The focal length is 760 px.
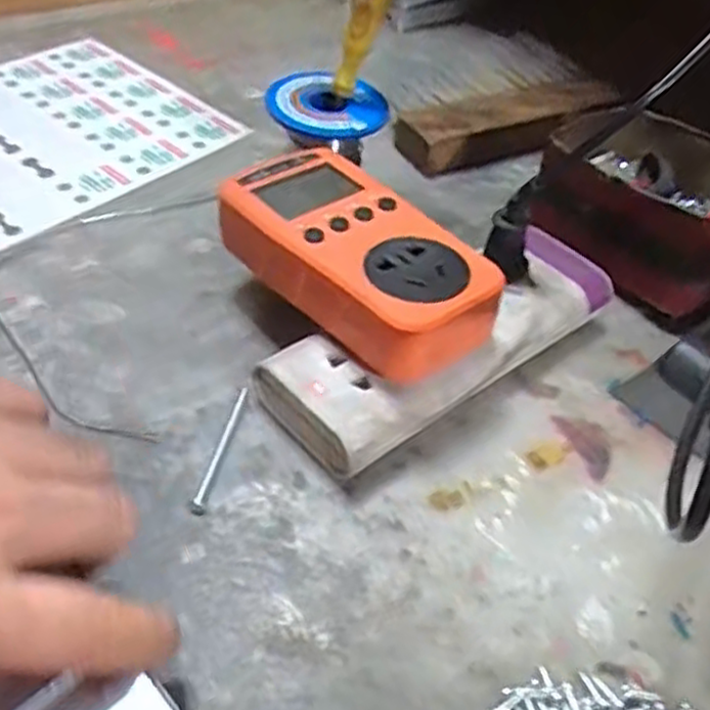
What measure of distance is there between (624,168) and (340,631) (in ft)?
1.058

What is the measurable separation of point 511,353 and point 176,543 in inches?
6.41

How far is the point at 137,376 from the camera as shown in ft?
1.088

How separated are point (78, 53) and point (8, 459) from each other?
0.433 metres

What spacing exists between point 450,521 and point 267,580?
0.249 feet

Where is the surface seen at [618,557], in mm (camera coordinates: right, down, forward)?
(102, 78, 293)

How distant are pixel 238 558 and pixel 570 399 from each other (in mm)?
169

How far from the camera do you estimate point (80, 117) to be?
47.4cm

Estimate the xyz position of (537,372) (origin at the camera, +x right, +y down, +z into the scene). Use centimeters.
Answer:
(8.6, 0.8, 35.7)

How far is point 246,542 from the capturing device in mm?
282

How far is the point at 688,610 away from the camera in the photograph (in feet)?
0.922

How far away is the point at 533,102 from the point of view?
0.497m

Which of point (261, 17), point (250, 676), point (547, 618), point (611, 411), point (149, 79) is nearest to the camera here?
point (250, 676)

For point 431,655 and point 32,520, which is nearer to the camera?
point 32,520

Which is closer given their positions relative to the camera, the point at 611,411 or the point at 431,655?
the point at 431,655

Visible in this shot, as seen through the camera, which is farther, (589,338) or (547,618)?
(589,338)

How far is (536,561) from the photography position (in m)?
0.289

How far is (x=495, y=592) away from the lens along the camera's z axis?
0.913 ft

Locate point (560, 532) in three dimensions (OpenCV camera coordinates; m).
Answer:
(0.081, 0.070, 0.297)

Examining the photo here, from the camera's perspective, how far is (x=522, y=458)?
1.062 feet

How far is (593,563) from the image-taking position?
291 millimetres

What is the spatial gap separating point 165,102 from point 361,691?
0.386 metres

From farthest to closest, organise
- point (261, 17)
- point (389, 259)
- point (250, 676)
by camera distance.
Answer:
point (261, 17) → point (389, 259) → point (250, 676)
